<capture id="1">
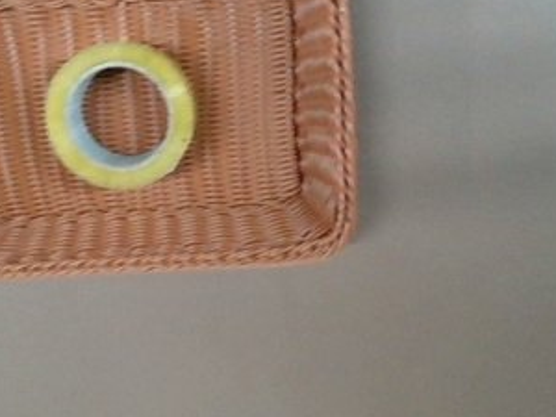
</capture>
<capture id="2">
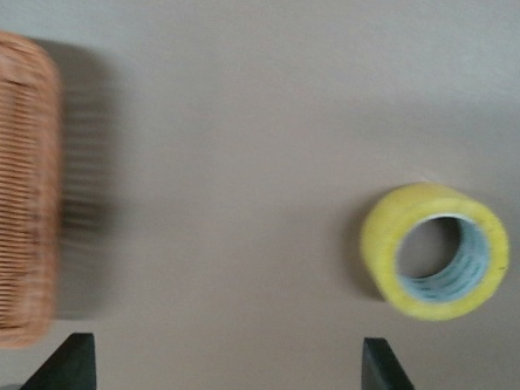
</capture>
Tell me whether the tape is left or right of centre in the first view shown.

left

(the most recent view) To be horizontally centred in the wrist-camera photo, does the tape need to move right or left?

left

